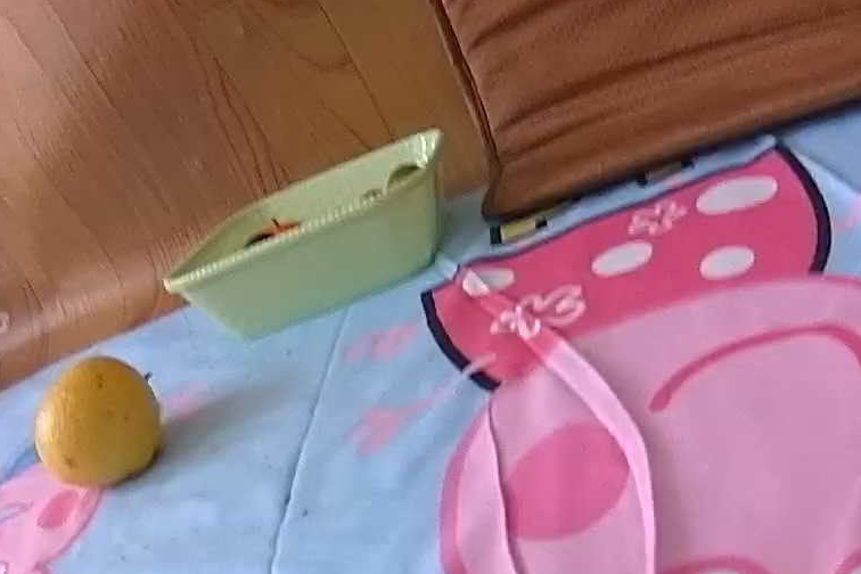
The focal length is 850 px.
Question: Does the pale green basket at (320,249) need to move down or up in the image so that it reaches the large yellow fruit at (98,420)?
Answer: Down.

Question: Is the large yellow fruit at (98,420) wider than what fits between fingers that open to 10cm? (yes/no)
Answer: No.

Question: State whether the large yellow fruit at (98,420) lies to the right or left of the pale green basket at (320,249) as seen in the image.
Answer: Left.

